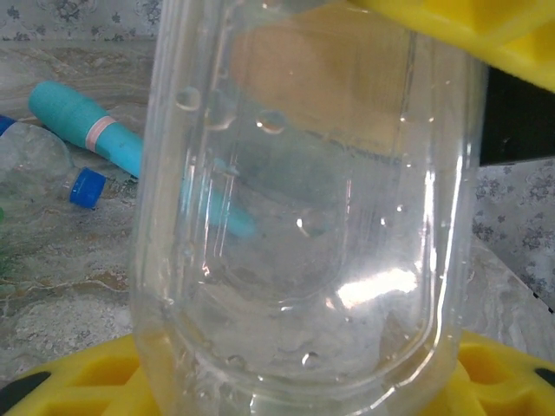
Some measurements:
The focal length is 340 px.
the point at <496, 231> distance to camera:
23.2 inches
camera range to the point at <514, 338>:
16.7 inches
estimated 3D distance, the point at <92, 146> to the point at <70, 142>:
1.0 inches
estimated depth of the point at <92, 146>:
12.1 inches
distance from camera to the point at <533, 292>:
20.4 inches
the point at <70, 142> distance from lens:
12.3 inches
